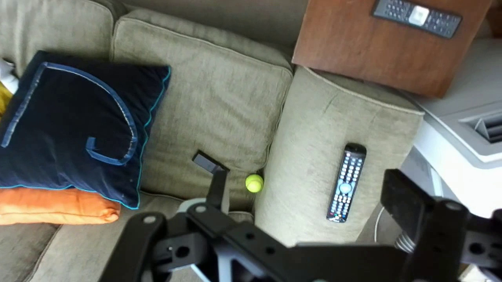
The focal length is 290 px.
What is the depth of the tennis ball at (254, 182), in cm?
103.8
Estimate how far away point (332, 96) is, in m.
0.682
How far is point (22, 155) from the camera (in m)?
0.793
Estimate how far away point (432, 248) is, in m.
0.086
